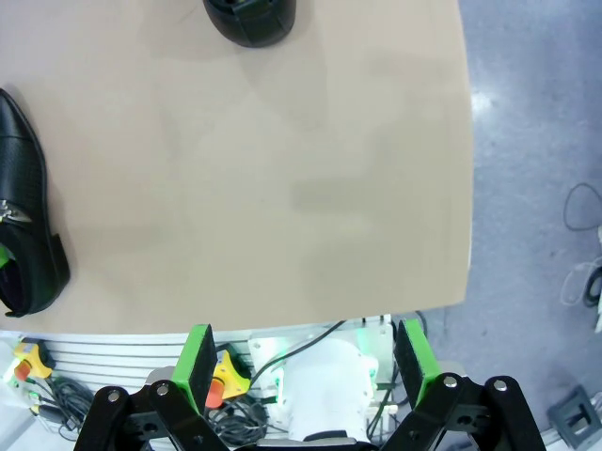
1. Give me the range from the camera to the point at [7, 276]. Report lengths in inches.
That's 10.9in.
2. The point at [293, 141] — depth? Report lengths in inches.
Somewhere near 12.1in.
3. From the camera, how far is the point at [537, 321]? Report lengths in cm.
It's 143.7cm away.
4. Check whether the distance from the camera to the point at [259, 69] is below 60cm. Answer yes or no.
Yes.
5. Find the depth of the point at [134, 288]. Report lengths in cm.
Approximately 36.9cm.
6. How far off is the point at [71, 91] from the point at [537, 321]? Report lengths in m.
Approximately 1.971m.
